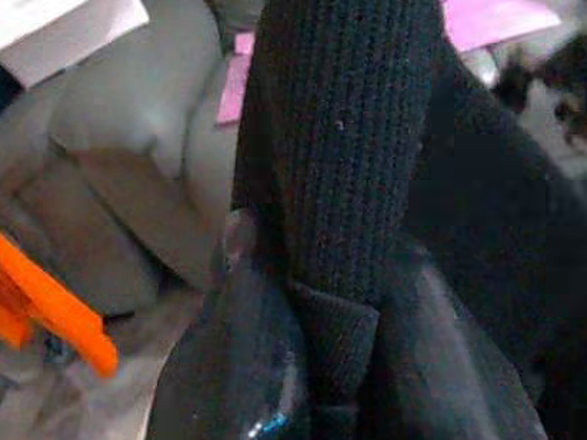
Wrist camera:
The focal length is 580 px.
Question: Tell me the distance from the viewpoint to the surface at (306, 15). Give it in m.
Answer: roughly 0.064 m

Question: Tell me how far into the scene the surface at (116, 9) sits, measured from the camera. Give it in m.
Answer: roughly 1.082 m

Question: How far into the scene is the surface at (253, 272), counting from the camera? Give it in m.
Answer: roughly 0.070 m

